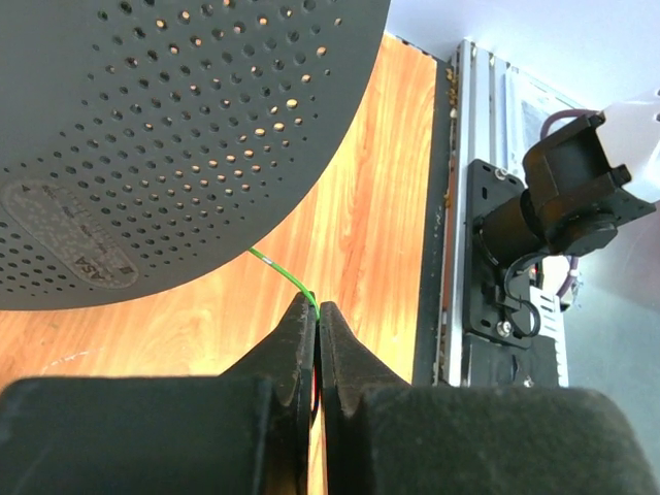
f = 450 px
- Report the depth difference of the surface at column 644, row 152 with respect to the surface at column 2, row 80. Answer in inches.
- 8.2 in
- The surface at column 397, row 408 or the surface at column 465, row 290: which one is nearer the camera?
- the surface at column 397, row 408
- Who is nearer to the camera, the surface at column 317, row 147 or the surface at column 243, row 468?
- the surface at column 243, row 468
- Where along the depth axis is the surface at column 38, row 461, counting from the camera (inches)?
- 1.2 in
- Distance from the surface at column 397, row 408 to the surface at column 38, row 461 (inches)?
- 1.0 in
